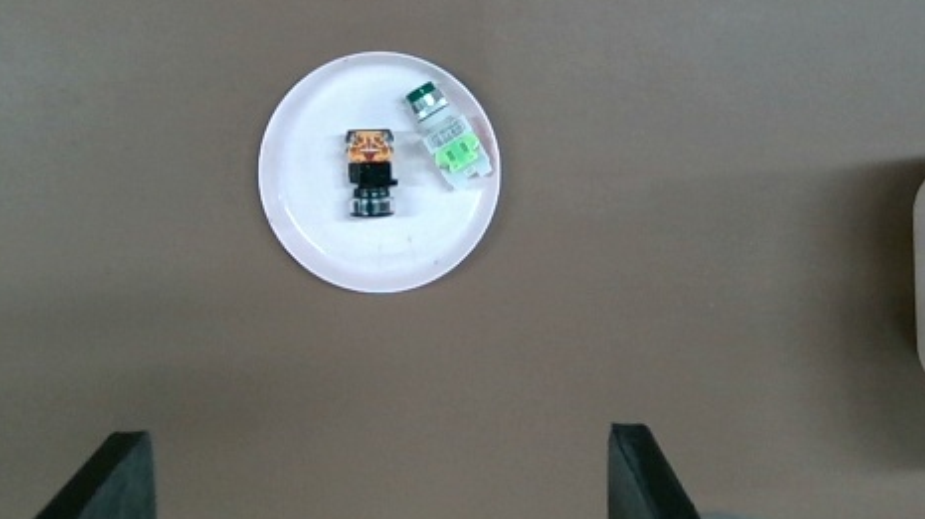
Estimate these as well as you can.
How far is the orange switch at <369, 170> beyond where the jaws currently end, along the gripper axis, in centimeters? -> 41.9
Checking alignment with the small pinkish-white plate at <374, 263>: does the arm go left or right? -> left
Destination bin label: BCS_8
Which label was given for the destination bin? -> The destination bin label is BCS_8.
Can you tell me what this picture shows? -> A round, pale plate holding two small switch-like parts, one orange and black and the other whitish and green, sits on a brownish-grey surface with two dark gripper fingers at the bottom edge.
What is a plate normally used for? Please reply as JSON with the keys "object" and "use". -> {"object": "plate", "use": "holding or serving food"}
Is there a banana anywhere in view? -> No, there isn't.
